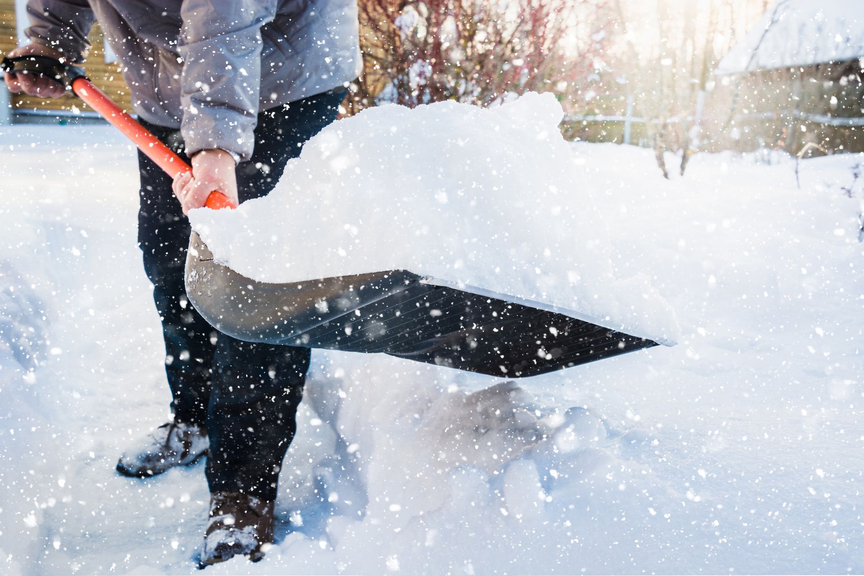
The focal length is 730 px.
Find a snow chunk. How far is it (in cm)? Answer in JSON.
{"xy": [442, 211], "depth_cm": 104.5}
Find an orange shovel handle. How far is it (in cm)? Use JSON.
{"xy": [141, 138], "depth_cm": 142.2}
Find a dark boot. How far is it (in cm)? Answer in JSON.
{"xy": [165, 450], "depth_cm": 165.7}
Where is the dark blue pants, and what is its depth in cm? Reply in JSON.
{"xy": [214, 357], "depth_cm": 140.6}
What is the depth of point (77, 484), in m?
1.56
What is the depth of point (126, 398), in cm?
190.3
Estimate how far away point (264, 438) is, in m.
1.40
